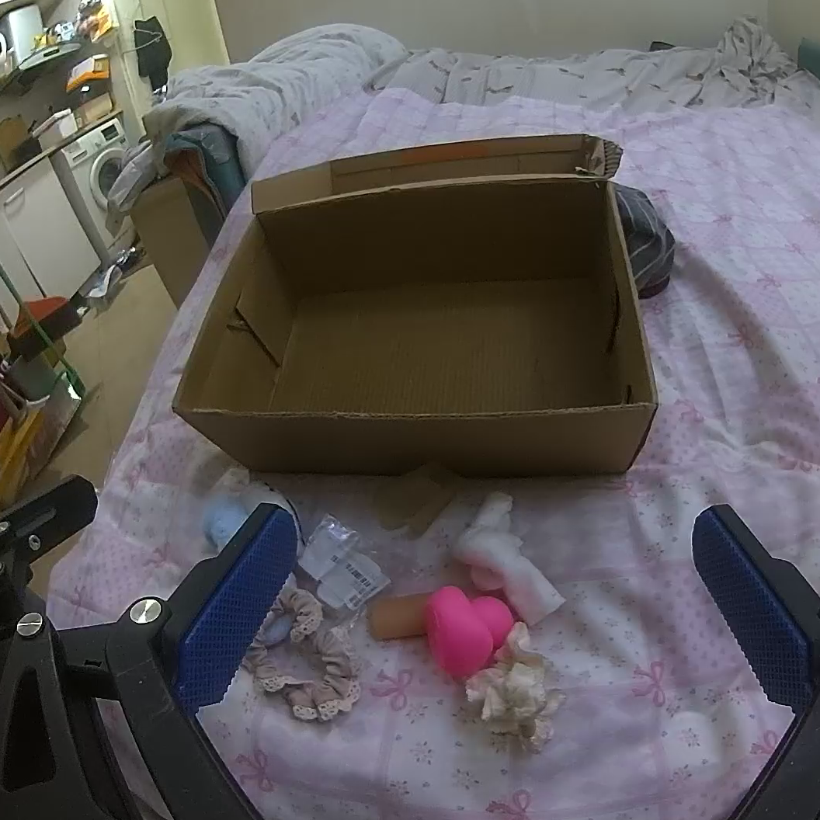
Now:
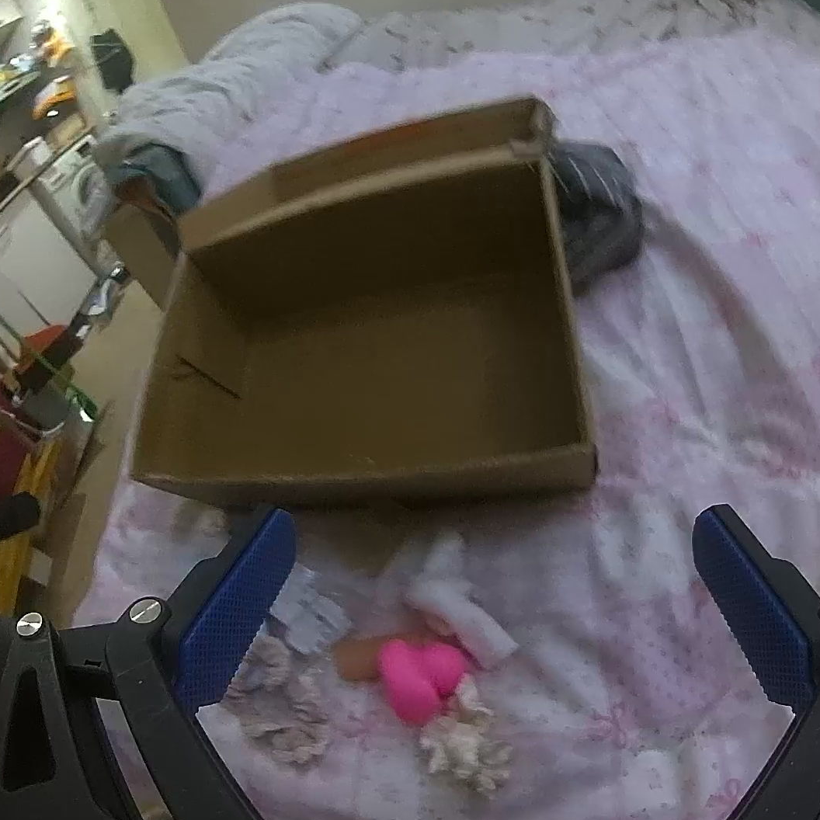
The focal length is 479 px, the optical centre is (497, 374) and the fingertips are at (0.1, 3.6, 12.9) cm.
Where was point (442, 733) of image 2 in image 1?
[492, 681]
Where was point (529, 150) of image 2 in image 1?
[591, 173]
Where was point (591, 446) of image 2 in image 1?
[653, 402]
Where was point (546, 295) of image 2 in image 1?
[592, 298]
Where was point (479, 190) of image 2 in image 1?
[547, 199]
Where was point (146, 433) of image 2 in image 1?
[195, 371]
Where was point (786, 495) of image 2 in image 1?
[802, 479]
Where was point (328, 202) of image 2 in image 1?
[401, 188]
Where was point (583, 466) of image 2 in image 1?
[634, 434]
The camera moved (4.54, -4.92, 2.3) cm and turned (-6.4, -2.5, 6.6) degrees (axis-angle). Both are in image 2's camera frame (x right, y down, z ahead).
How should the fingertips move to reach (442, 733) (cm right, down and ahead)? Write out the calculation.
Same point in image 1: (492, 681)
Lens distortion: too large to triangulate
Depth by eye ≈ 17.5 cm
Right of the camera ≈ -2.6 cm
Down from the camera ≈ 16.7 cm
From the fingertips = (right, down, depth) - fingertips = (-2.6, 16.7, 17.5) - (0.1, 3.6, 12.9) = (-2.7, 13.1, 4.6) cm
Between the fingers? no
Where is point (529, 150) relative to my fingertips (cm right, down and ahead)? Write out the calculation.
Same point in image 1: (591, 173)
Lens distortion: too large to triangulate
Depth by eye ≈ 29.2 cm
Right of the camera ≈ 2.1 cm
Down from the camera ≈ -14.9 cm
From the fingertips = (right, down, depth) - fingertips = (2.1, -14.9, 29.2) - (0.1, 3.6, 12.9) = (2.0, -18.5, 16.3) cm
Between the fingers? no
